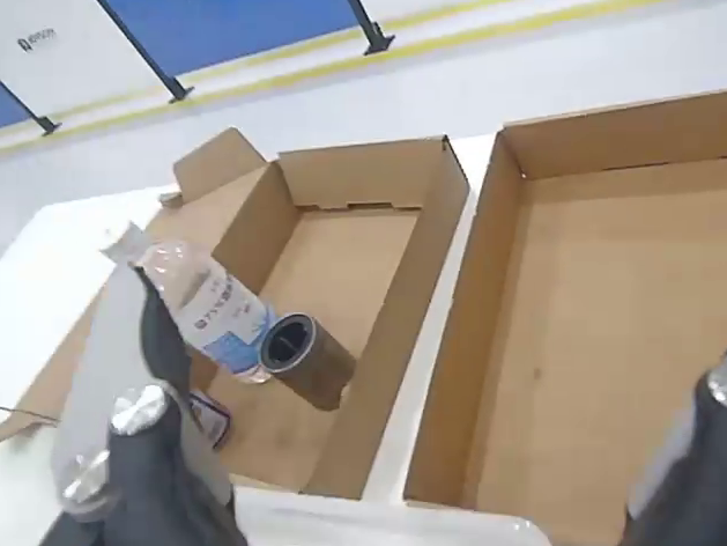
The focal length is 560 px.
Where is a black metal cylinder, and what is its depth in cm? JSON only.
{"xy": [305, 356], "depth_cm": 39.6}
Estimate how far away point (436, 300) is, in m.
0.48
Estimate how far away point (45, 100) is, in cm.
394.1
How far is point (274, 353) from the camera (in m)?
0.42
